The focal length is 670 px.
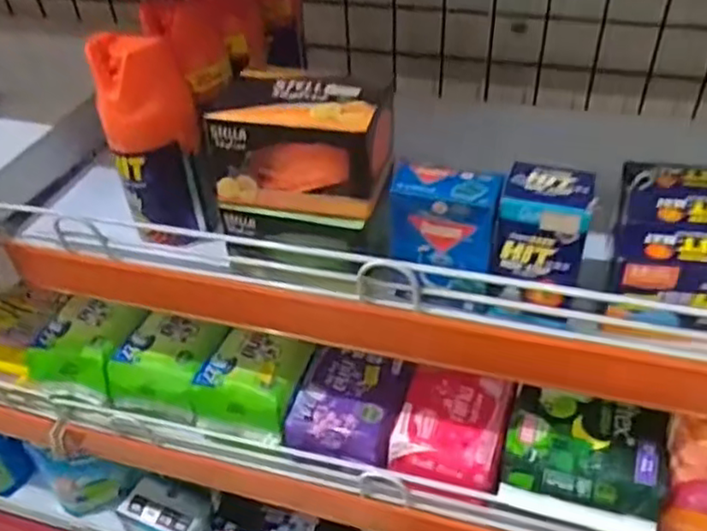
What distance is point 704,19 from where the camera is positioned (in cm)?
57.7

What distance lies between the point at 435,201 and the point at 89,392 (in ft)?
1.31

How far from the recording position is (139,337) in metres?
0.61

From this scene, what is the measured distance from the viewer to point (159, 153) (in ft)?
1.51

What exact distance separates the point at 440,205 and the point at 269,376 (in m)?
0.25

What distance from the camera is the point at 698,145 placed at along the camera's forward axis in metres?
0.68

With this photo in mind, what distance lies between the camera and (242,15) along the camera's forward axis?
54.7cm

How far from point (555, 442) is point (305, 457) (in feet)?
0.66

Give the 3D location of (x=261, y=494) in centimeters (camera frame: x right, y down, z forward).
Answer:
(-9.8, 24.4, 71.1)

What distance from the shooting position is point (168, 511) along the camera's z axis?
78.9 centimetres

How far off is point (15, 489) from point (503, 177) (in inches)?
32.39

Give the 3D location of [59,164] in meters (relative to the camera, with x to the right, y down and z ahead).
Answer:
(-0.258, -0.088, 0.585)

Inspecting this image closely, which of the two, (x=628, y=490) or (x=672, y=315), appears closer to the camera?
(x=672, y=315)

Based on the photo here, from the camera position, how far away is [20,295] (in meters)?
0.73

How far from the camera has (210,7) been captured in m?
0.51

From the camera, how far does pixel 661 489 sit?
1.546 ft

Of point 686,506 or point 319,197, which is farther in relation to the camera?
point 686,506

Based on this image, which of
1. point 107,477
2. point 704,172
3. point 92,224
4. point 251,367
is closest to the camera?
point 704,172

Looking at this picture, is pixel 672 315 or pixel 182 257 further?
pixel 182 257

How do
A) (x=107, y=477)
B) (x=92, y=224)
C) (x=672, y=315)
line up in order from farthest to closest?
(x=107, y=477) > (x=92, y=224) > (x=672, y=315)

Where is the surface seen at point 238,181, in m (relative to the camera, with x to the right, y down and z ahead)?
(-0.073, -0.053, 0.422)

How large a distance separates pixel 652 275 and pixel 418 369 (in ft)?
0.83

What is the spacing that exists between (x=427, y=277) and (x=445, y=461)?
17.5cm
